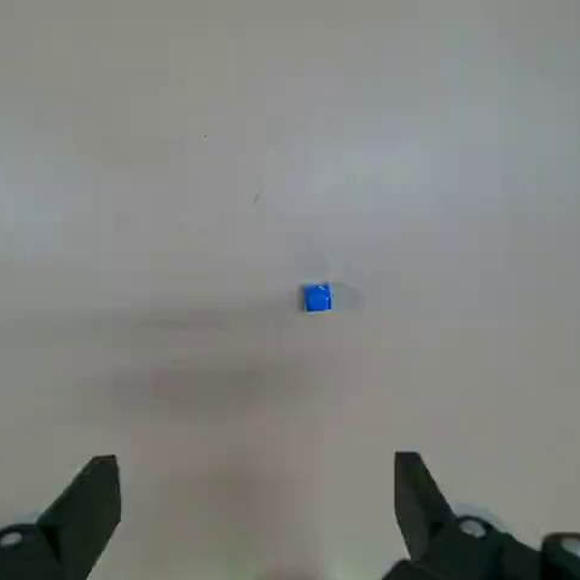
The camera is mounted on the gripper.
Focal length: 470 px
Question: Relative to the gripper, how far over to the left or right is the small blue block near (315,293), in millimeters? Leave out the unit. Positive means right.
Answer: 43

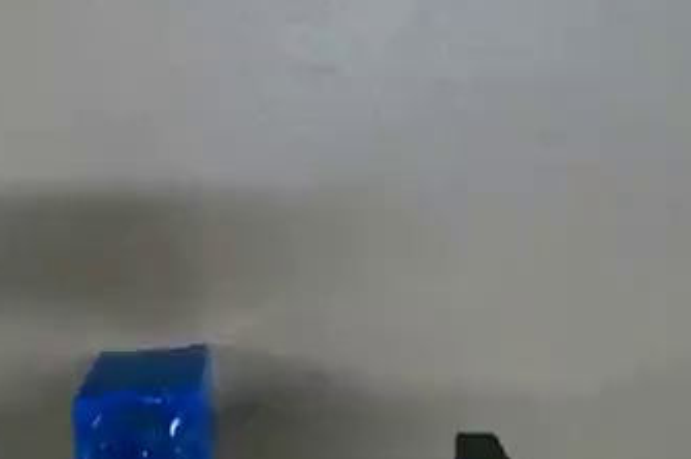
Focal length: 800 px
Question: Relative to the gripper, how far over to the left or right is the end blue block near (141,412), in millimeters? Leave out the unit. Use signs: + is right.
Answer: -19

